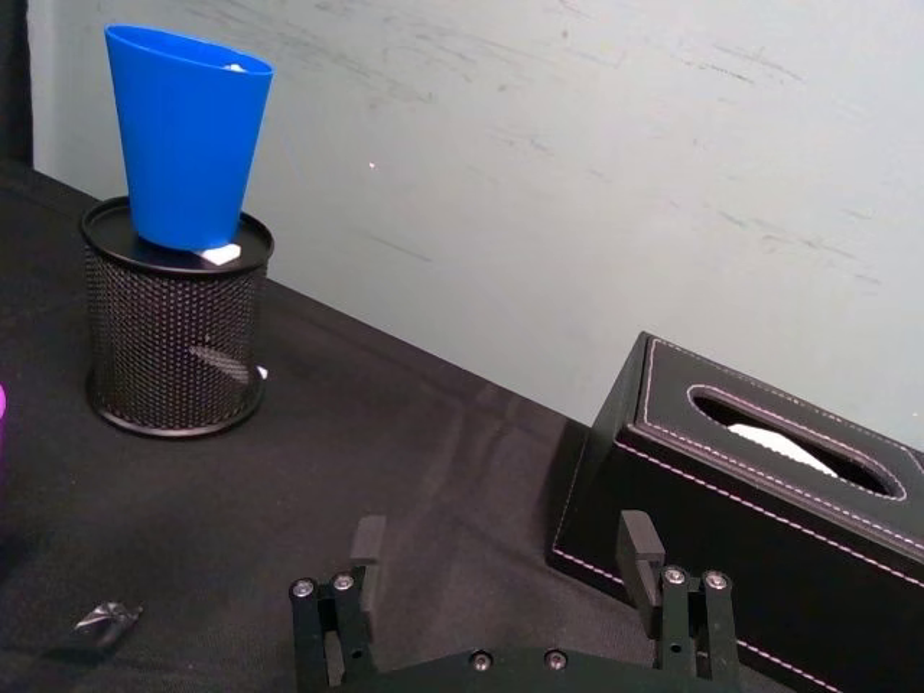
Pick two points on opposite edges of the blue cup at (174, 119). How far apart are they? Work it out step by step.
Physical span ≈ 9.4 cm
Edge pixels: (148, 241), (192, 38)
Apparent span = √((192 - 148)² + (241 - 38)²) = 208 px
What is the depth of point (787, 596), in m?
0.255
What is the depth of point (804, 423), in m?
0.313
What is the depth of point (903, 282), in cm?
58.9
